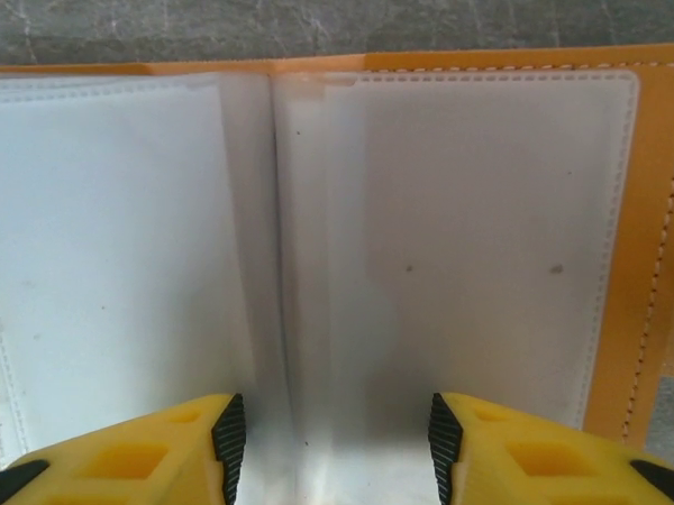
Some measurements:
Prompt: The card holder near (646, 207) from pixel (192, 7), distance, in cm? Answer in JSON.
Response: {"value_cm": 9.5}

